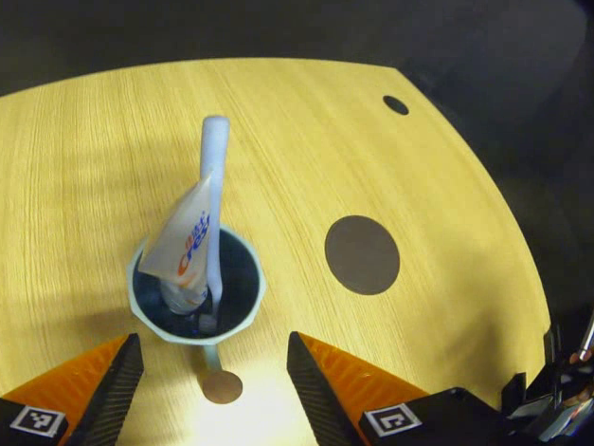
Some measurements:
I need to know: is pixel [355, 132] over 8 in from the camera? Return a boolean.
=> true
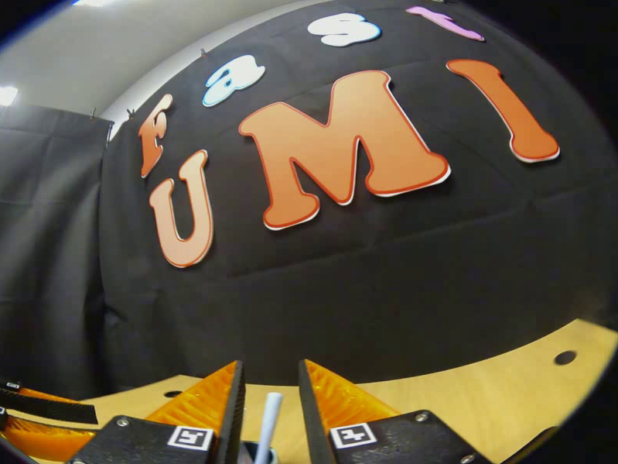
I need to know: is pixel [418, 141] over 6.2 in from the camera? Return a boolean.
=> true
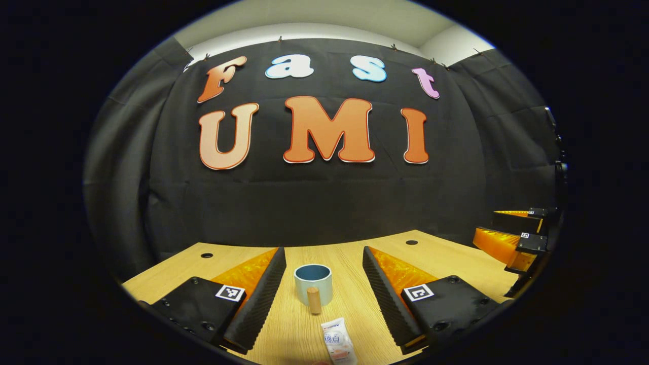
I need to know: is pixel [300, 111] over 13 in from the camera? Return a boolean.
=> true
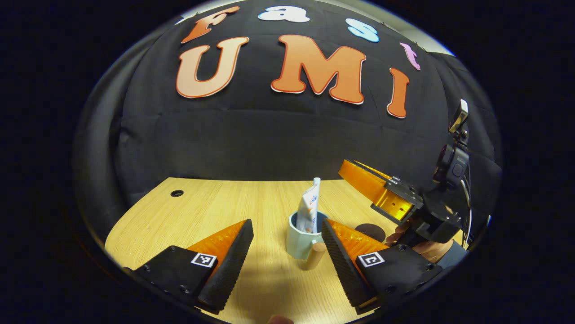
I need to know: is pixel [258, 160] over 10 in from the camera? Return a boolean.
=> true
